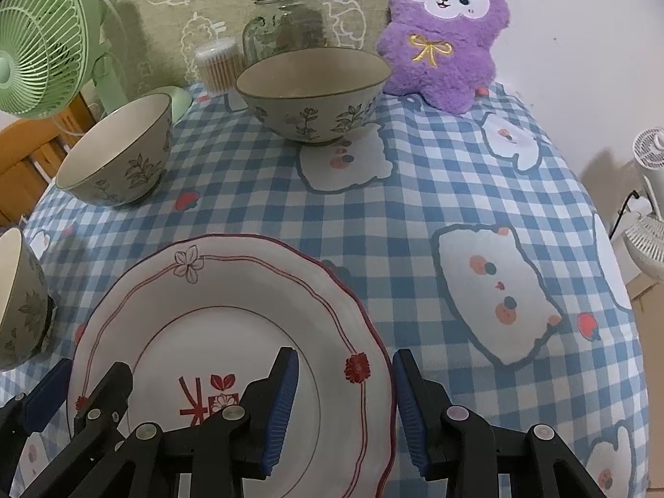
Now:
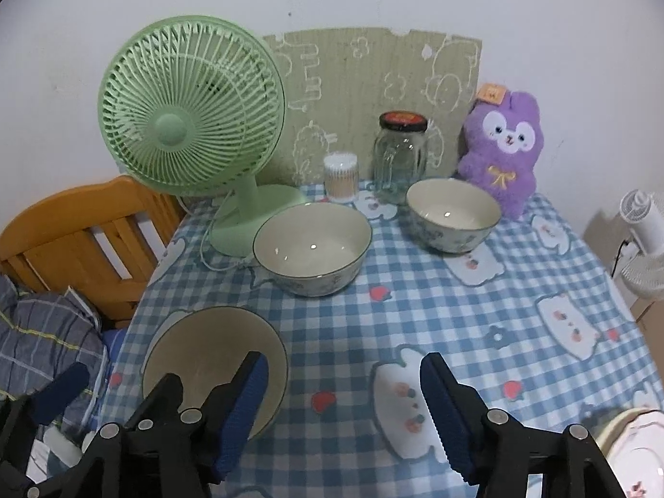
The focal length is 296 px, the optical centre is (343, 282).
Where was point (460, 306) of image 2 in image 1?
[284, 223]
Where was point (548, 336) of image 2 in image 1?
[439, 300]
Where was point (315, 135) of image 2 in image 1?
[202, 27]
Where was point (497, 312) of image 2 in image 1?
[345, 239]
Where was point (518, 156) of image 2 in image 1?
[457, 23]
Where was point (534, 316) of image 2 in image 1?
[423, 256]
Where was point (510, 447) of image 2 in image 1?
on the gripper
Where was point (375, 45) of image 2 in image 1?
out of view
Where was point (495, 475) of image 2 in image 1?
on the gripper
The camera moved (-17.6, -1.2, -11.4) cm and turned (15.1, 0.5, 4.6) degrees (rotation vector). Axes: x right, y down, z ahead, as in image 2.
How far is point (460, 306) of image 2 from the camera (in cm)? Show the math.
Match in image 1: (284, 223)
Lens distortion: too large to triangulate
Depth ≈ 31.6 cm
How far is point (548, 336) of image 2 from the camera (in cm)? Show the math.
Match in image 1: (439, 300)
Lens distortion: too large to triangulate
Depth ≈ 27.6 cm
